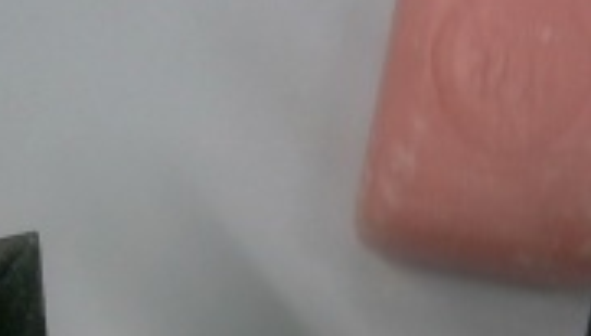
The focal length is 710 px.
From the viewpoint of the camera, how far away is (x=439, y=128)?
150 mm

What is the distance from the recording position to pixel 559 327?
16.0cm

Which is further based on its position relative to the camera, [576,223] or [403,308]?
[403,308]

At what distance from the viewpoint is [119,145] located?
0.186 metres

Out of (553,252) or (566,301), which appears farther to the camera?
(566,301)

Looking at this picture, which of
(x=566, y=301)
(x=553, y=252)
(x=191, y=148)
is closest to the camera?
(x=553, y=252)

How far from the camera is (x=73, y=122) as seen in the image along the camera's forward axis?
189 mm

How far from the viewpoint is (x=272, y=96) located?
188 mm

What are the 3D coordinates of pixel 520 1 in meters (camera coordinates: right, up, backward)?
(0.047, 0.035, -0.159)

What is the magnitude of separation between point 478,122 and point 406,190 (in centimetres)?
2.0

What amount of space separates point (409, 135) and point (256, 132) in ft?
0.156

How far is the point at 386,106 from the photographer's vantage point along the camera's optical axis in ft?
0.510

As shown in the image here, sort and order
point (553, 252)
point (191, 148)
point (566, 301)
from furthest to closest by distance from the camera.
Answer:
point (191, 148) → point (566, 301) → point (553, 252)

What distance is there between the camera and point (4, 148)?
18.8 cm

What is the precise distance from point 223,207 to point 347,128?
37 mm

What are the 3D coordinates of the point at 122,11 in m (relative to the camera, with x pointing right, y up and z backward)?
(-0.049, 0.044, -0.202)

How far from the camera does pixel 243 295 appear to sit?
168 mm

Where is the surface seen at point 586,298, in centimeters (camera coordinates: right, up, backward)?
(6.5, -3.0, -16.3)

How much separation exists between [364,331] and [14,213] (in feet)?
0.310

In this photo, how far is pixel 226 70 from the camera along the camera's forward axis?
0.629 feet

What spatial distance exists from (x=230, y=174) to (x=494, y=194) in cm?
6.7

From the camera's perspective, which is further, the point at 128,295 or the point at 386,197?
the point at 128,295
